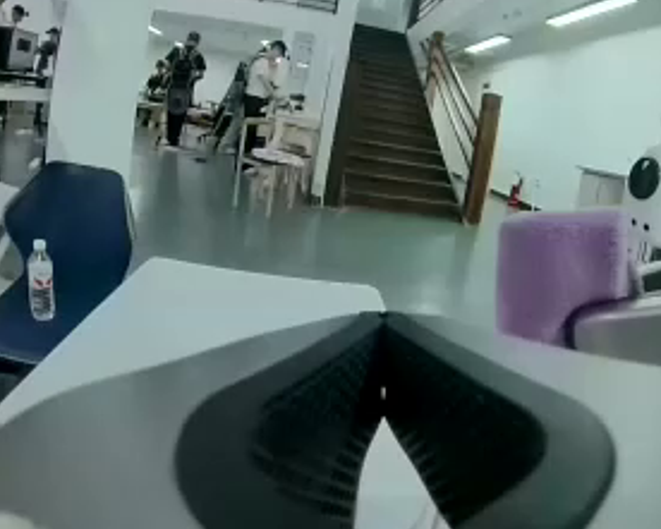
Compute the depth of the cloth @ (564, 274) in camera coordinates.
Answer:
0.4 feet
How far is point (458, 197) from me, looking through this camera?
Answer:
11.6 feet
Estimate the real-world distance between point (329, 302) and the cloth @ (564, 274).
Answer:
2.6 feet
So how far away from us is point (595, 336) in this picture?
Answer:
0.4 feet
